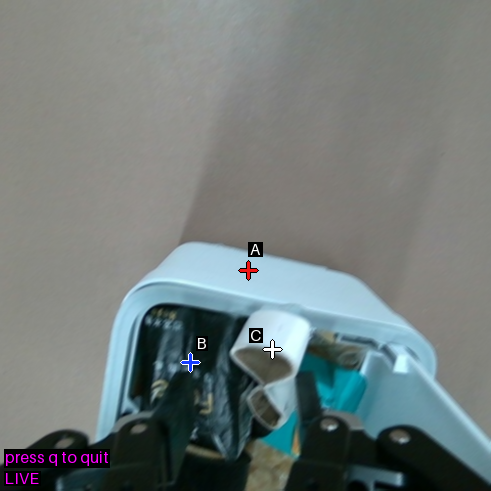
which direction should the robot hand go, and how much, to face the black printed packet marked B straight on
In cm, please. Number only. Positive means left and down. (2.3, -0.9)
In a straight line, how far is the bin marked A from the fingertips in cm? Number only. 7.3
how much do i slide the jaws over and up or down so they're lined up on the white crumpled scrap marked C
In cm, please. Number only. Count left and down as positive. (-1.2, -2.3)
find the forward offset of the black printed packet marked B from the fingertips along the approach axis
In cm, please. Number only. 0.9
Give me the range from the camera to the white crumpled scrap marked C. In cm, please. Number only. 15.0
